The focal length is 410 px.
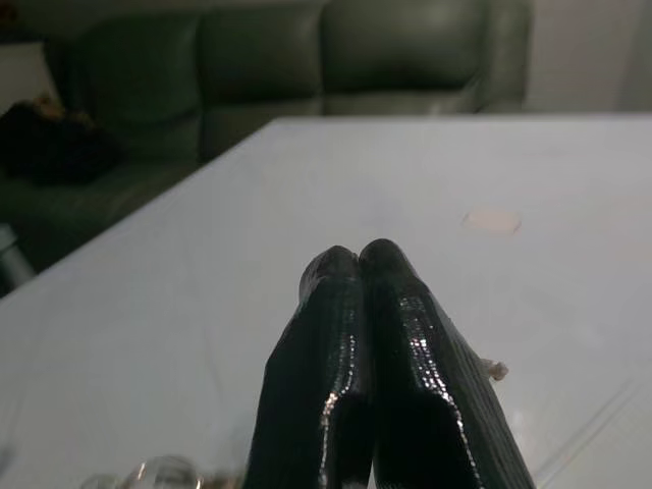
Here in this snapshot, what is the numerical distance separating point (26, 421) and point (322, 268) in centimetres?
22.8

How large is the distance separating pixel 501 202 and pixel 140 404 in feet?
1.159

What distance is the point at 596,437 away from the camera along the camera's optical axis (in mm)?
193

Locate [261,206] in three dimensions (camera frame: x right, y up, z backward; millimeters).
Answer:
(-67, 34, -442)

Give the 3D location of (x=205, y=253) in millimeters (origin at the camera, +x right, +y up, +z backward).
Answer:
(-104, -12, -365)

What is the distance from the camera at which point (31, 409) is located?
0.750 ft

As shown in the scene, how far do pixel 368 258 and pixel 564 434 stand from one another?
169 millimetres

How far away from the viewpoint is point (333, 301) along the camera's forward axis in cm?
6.9

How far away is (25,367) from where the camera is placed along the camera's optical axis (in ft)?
0.841

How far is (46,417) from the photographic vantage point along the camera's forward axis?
22.3 cm

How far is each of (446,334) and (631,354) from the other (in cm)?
23.4

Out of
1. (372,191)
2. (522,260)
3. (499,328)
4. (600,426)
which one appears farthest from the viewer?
(372,191)

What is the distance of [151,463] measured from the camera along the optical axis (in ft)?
0.639

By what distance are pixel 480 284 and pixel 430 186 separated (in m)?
0.180

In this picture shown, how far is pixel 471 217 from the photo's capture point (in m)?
0.389

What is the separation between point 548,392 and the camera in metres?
0.216

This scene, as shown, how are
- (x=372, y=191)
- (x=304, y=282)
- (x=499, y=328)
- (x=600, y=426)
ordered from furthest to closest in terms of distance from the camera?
1. (x=372, y=191)
2. (x=499, y=328)
3. (x=600, y=426)
4. (x=304, y=282)

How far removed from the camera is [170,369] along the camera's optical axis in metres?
0.247

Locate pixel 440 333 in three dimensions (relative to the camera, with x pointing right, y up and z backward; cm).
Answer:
(1.8, -1.4, -6.4)

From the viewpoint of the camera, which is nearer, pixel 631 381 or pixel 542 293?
pixel 631 381

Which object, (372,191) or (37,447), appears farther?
(372,191)

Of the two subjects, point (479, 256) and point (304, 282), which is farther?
point (479, 256)

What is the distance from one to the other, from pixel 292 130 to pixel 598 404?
28.51 inches
